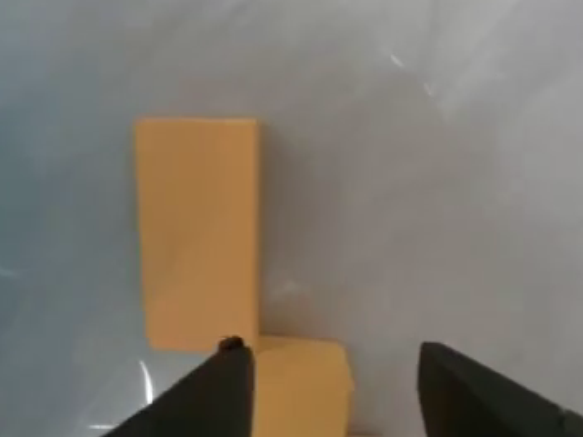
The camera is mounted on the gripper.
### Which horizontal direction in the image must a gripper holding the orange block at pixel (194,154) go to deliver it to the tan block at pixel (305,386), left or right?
right

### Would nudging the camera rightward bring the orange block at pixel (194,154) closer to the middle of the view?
no

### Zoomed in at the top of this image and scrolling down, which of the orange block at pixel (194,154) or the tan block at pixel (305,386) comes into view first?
the orange block

